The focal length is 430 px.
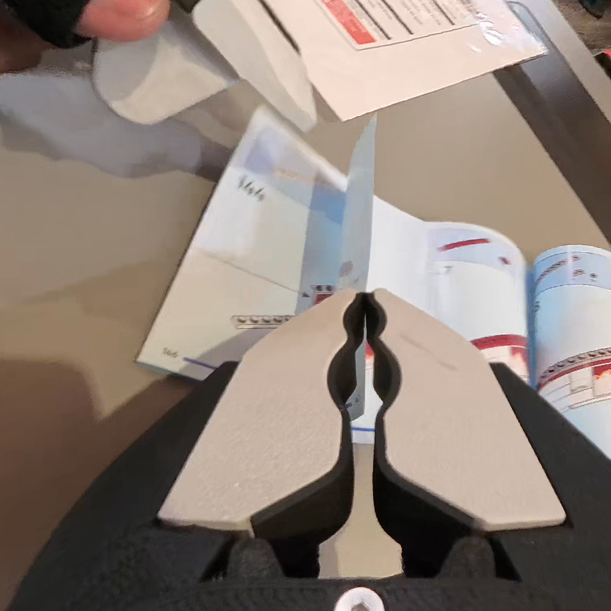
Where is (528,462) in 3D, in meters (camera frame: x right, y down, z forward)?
(0.038, 0.027, 0.066)

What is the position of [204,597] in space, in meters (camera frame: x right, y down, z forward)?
(-0.011, 0.036, 0.053)

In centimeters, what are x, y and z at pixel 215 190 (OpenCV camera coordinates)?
(-4.0, -5.4, 21.4)

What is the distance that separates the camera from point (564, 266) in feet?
0.721

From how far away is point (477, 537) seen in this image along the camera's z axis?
5.8 centimetres

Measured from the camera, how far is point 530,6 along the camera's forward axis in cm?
42.2

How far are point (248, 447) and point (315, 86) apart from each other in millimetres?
248

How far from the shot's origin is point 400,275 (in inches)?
8.69

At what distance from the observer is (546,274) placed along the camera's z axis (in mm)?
226

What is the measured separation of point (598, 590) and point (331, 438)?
45mm

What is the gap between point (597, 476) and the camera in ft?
0.205

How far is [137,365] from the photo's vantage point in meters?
0.171

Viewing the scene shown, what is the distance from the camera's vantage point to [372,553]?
0.163 metres

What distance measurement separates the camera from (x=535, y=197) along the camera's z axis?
29.3 centimetres
